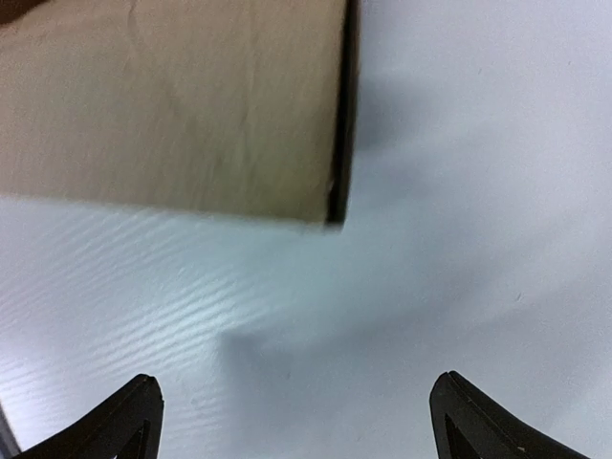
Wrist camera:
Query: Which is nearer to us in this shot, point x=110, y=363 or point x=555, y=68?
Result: point x=110, y=363
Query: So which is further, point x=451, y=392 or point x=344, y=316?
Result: point x=344, y=316
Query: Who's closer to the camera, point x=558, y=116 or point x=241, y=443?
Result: point x=241, y=443
